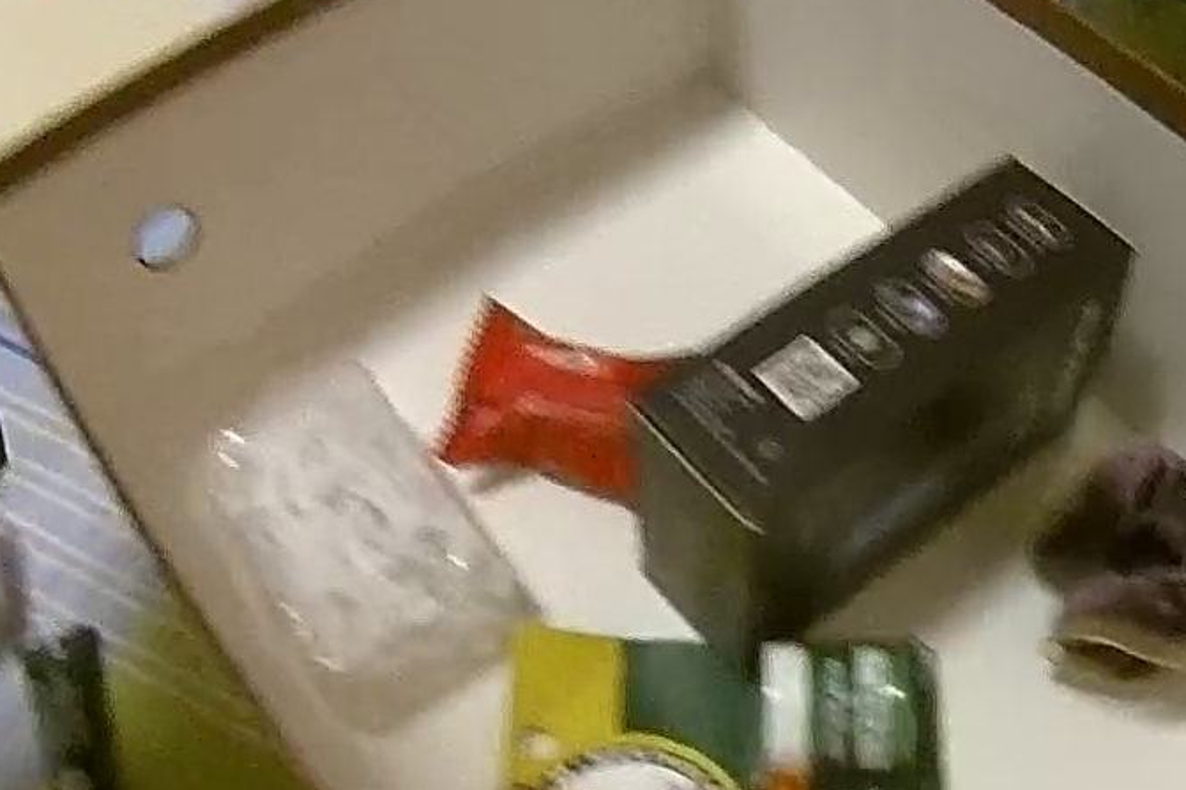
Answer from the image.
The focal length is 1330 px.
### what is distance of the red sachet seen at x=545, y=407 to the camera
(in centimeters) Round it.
34

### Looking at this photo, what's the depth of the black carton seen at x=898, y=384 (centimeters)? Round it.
29

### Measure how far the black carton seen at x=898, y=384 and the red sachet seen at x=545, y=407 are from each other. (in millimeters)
105

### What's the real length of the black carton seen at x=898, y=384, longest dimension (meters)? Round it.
0.14

